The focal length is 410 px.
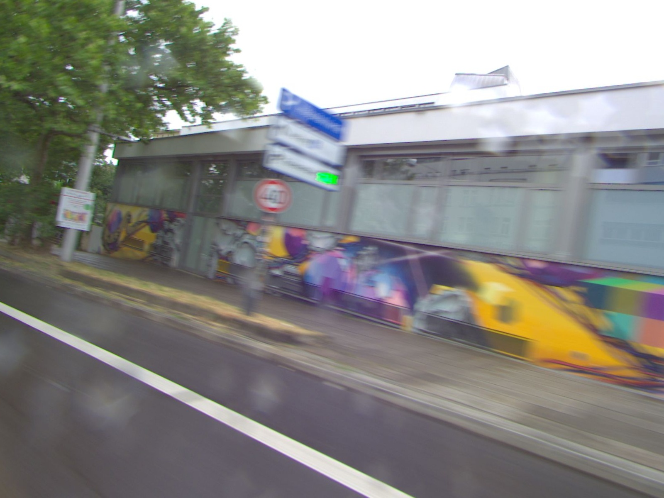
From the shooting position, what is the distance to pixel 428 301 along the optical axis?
402 inches

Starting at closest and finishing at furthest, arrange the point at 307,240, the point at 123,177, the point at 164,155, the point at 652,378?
the point at 652,378 < the point at 307,240 < the point at 164,155 < the point at 123,177

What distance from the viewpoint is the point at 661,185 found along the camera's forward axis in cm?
780

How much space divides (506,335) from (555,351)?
1043 millimetres

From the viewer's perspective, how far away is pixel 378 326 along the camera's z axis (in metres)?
10.8

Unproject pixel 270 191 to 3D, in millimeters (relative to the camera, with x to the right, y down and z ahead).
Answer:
(-1105, -994, 7535)

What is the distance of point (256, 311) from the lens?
9.95m

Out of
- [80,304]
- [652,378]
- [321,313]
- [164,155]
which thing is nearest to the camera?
[652,378]

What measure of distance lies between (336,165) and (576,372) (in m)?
6.21

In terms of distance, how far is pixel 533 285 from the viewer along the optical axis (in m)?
8.54

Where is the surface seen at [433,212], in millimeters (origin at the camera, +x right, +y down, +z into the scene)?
(2692, -927, 10695)

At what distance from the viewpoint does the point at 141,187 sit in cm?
2354

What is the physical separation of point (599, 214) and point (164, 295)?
9.29 meters

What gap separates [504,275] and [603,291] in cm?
194

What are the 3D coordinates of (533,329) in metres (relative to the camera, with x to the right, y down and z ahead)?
(4.29, 1.64, 8.44)

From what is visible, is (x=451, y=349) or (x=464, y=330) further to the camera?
(x=464, y=330)

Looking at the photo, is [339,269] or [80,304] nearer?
[80,304]

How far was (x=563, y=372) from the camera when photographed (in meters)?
7.92

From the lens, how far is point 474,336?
30.7ft

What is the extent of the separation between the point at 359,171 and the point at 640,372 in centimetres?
859

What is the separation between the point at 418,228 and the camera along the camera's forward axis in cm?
1103

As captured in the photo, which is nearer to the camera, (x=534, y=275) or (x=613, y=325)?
(x=613, y=325)

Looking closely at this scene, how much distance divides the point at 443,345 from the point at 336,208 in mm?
5858
